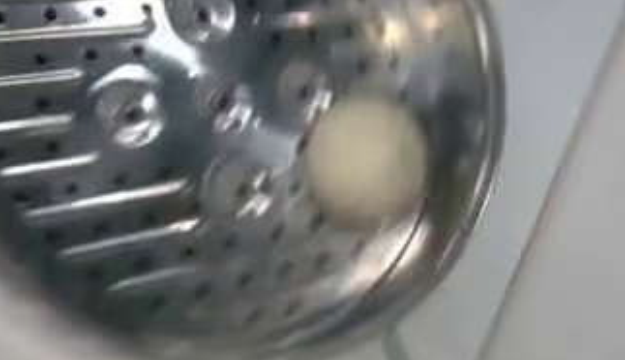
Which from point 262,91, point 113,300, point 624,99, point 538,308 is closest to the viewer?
point 113,300

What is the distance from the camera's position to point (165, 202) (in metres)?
0.37

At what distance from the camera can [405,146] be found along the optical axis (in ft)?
1.25

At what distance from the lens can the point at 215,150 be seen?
383 mm

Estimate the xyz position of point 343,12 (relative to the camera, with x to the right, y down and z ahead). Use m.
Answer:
(0.020, -0.100, 0.399)

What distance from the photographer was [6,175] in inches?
13.62

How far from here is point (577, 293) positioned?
1.685 feet

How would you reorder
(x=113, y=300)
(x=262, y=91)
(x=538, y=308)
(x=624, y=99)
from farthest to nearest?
(x=624, y=99), (x=538, y=308), (x=262, y=91), (x=113, y=300)

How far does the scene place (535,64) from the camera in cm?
65.2

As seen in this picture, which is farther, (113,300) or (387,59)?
(387,59)

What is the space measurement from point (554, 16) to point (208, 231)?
476 mm

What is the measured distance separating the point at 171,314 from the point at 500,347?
332 millimetres

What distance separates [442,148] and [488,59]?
5.8 cm

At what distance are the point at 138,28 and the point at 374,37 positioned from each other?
135 millimetres

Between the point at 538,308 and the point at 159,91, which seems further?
the point at 538,308

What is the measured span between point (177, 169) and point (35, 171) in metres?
0.07

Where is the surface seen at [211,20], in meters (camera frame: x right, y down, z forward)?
(-0.057, -0.091, 0.393)

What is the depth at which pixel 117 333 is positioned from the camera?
13.29 inches

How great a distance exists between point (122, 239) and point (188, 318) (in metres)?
0.06

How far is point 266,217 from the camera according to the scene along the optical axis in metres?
0.39

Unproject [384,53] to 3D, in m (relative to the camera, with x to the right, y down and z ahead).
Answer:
(0.045, -0.076, 0.398)

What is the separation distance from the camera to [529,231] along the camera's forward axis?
2.028 feet

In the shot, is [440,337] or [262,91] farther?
[440,337]
